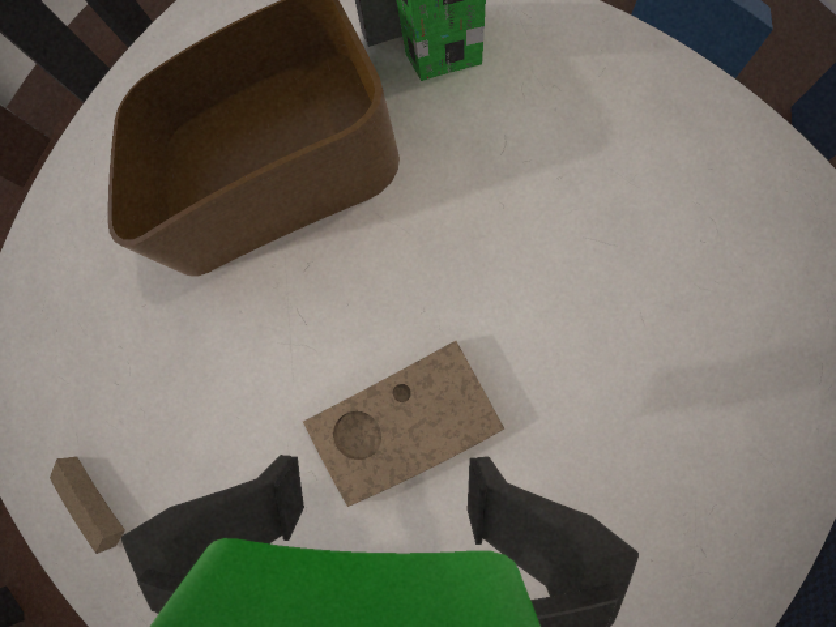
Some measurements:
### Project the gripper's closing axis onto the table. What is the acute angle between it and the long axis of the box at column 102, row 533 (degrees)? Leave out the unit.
40

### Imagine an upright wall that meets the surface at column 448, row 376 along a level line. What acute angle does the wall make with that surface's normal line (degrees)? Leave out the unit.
0

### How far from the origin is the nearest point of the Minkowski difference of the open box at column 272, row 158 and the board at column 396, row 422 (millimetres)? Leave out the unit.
97

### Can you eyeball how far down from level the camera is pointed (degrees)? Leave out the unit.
79

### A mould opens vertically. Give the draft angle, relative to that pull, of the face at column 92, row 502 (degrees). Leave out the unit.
0

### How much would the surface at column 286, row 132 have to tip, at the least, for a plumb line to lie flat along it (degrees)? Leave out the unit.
90

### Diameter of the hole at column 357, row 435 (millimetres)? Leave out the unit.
26

